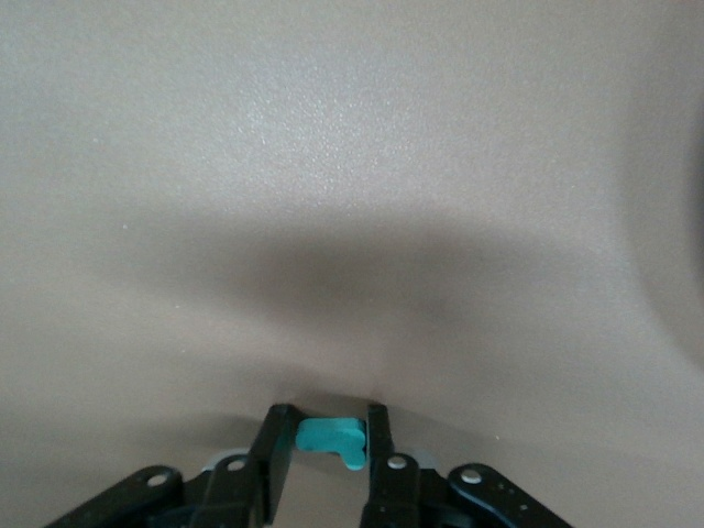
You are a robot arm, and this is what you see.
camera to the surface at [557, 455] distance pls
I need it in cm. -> 16.1 centimetres
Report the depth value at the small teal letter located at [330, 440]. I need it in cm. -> 15.0 centimetres
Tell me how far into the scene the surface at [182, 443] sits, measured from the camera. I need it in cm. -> 15.7 centimetres
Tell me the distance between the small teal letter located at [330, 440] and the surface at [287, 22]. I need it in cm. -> 14.0 centimetres
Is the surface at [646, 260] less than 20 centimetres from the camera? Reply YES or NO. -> YES
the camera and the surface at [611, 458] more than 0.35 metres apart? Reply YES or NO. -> NO
